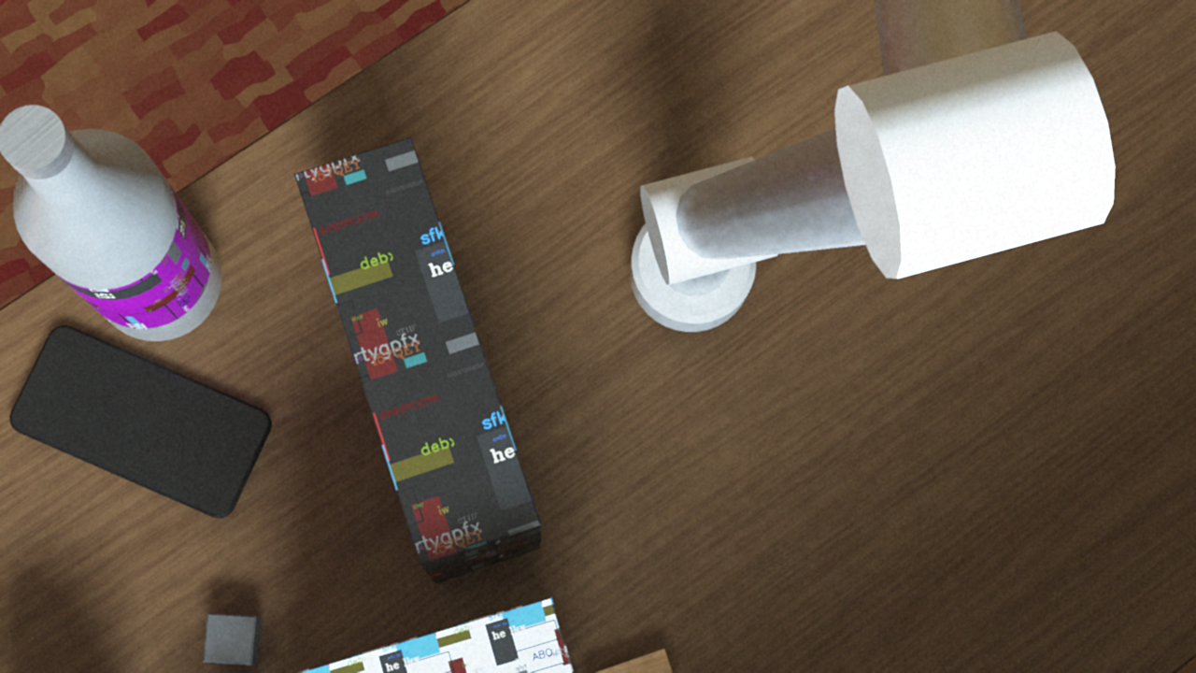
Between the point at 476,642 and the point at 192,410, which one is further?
the point at 192,410

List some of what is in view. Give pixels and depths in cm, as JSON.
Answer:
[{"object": "phone", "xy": [141, 421], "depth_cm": 115.5}, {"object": "cube", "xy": [232, 639], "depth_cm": 111.4}]

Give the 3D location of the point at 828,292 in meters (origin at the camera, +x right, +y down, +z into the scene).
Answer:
(0.139, -0.027, 1.190)

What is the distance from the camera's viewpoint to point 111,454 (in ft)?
3.774

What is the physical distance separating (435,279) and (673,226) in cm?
12.7

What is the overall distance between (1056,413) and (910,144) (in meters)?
0.692

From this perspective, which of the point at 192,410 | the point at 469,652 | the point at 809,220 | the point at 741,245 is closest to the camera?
the point at 809,220

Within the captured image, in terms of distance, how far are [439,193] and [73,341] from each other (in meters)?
0.234

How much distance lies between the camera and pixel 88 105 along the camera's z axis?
190.1 centimetres

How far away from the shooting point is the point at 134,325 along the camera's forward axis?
1124mm

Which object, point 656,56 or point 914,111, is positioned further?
point 656,56

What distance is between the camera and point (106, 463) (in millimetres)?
1149

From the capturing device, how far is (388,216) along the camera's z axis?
3.365 ft

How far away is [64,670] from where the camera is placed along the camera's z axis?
1.135 m

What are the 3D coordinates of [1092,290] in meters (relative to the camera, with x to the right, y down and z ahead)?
(0.300, -0.028, 1.195)

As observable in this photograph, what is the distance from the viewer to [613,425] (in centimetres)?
117.1

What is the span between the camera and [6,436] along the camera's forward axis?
3.802ft

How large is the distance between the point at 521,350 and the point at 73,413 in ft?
0.871
